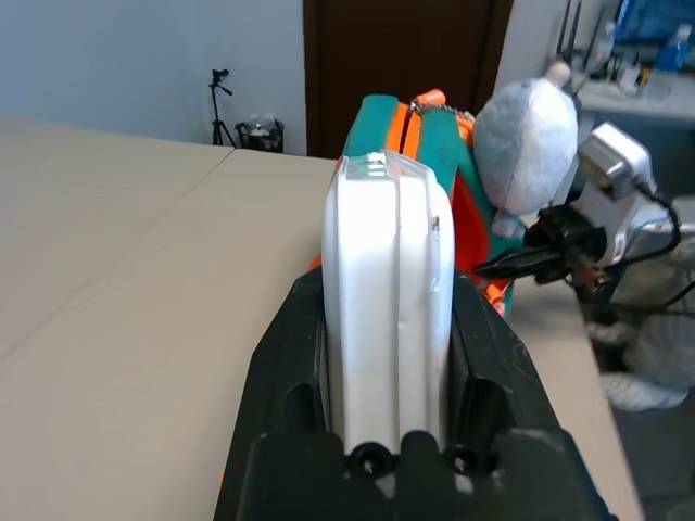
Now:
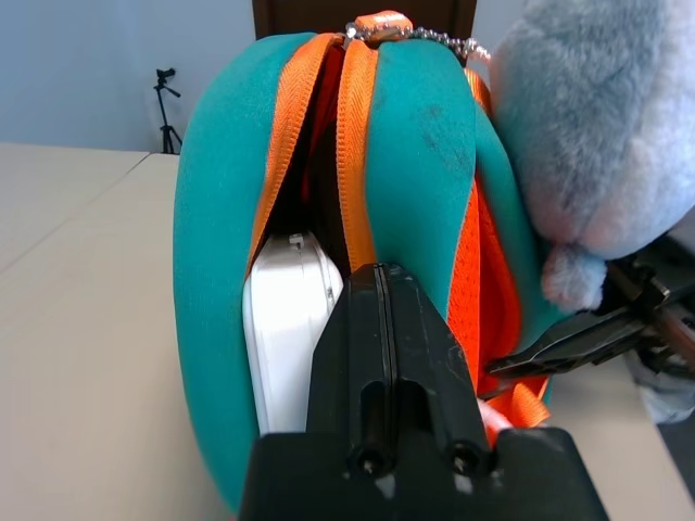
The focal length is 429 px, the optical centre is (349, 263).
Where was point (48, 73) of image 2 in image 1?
[125, 74]
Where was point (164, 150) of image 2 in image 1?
[215, 142]
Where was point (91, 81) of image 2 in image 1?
[158, 81]
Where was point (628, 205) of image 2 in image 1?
[514, 196]
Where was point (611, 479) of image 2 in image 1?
[551, 369]
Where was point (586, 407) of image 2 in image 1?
[544, 332]
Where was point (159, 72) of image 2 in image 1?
[214, 72]
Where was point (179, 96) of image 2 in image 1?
[231, 94]
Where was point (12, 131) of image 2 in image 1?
[96, 125]
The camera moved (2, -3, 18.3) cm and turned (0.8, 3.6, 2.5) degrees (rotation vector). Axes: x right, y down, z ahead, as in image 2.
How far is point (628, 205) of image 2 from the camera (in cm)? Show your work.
Same point in image 1: (514, 196)
Lens distortion: small
Without the rotation = (514, 196) rotated by (-0.8, -3.6, -2.5) degrees = (481, 197)
Disparity in x = 481 - 628 = -147 px
Pixels from centre = 481 - 349 = 132 px
Depth = (focal length * move right - pixels from centre * move ahead) / disparity = (429 * 2 - 132 * 18.3) / (-147) = (858 - 2415.6) / (-147) = -1557.6 / (-147) = 10.6 cm
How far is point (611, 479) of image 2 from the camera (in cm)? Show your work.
Same point in image 1: (551, 369)
Lens distortion: small
Without the rotation = (551, 369) rotated by (-0.8, -3.6, -2.5) degrees = (524, 364)
Disparity in y = 364 - 479 = -115 px
Pixels from centre = 364 - 263 = 101 px
Depth = (focal length * move down - pixels from centre * move ahead) / disparity = (429 * (-3) - 101 * 18.3) / (-115) = (-1287 - 1848.3) / (-115) = -3135.3 / (-115) = 27.3 cm
